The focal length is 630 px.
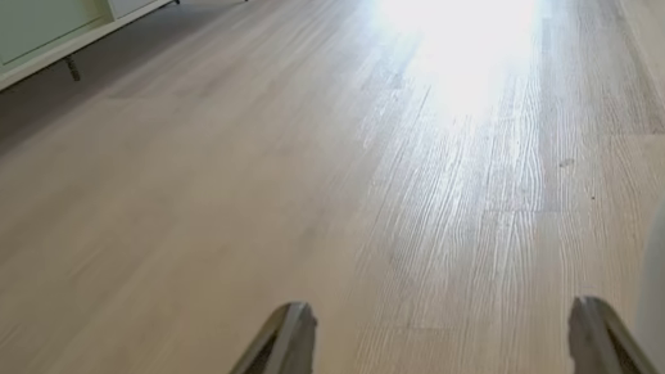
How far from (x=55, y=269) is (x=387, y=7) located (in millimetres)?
1557

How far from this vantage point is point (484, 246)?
36.80 inches

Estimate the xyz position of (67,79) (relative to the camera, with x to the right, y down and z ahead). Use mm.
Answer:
(-788, -321, 2077)

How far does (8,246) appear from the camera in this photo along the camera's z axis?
3.941 feet

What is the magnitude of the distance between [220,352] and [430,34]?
1.358 m

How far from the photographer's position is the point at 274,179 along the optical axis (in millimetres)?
1252

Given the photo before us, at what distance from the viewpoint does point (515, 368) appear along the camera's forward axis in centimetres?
71.5

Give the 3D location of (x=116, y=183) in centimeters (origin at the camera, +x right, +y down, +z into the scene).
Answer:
(-42.6, -0.4, 136.0)

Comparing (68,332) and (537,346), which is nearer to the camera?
(537,346)

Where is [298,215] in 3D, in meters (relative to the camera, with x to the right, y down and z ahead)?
(-0.055, 0.051, 1.118)

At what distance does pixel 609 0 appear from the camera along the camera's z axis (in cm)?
195.7

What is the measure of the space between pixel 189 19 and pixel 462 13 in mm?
1051

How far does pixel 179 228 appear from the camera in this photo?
1150mm

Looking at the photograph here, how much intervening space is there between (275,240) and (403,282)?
0.826ft

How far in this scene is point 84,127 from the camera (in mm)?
1667

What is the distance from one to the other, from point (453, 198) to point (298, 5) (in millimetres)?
1601

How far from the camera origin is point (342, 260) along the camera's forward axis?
97.2 cm

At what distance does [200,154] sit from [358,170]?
14.83 inches

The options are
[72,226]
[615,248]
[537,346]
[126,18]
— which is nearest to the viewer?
[537,346]

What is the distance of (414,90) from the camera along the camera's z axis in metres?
1.543

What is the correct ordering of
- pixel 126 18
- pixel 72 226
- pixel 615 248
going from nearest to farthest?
pixel 615 248, pixel 72 226, pixel 126 18

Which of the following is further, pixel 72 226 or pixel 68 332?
pixel 72 226
